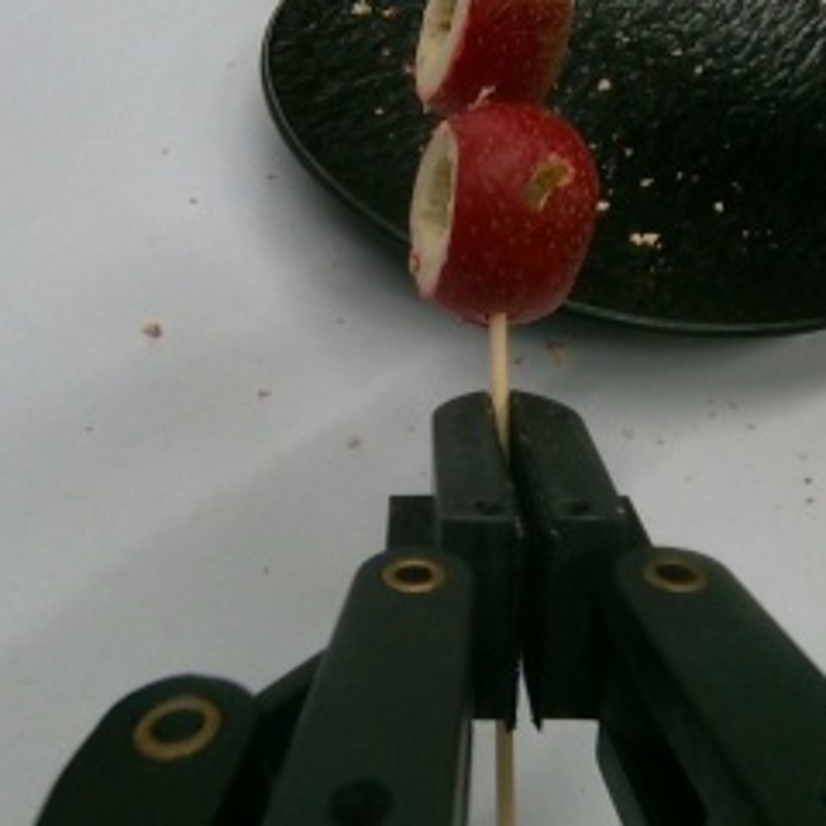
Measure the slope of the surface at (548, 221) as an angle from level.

roughly 55 deg

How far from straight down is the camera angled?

roughly 36 deg

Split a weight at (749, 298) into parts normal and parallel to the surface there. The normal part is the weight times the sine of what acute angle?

roughly 71 deg

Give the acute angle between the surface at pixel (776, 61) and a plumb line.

roughly 75 deg

